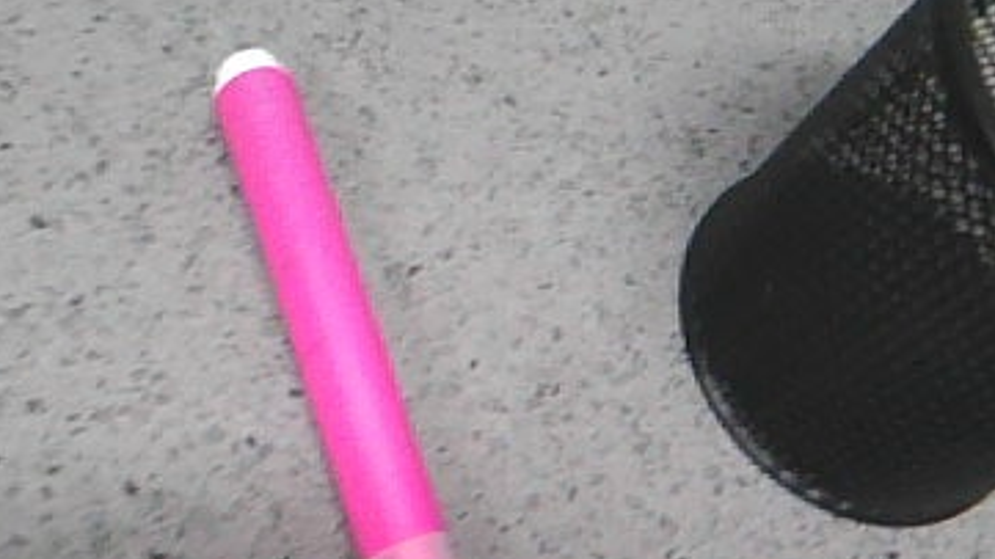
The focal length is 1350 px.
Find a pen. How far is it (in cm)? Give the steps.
Position in the image: (340, 392)
Endpoints: (315, 418), (401, 390)
Span in the image = sqrt((401 - 315)^2 + (418 - 390)^2) = 90 px
True span ≈ 1.6 cm
Distance from the camera = focal length * true span / span in the image = 1350 * 1.6 / 90 = 24.0 cm
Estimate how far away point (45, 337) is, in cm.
23.1
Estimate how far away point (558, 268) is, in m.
0.271
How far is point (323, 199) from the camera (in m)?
0.243
